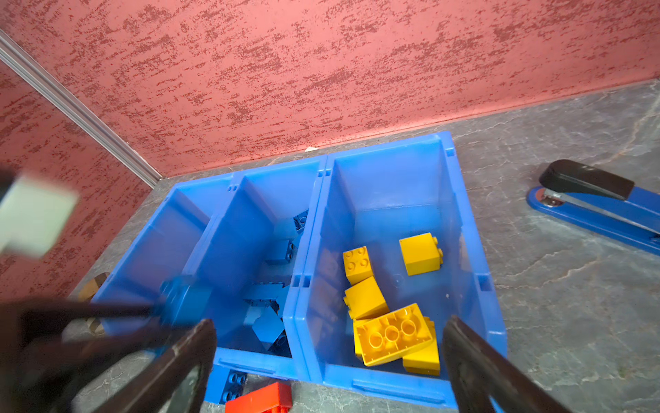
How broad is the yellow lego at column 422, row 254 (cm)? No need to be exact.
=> 4 cm
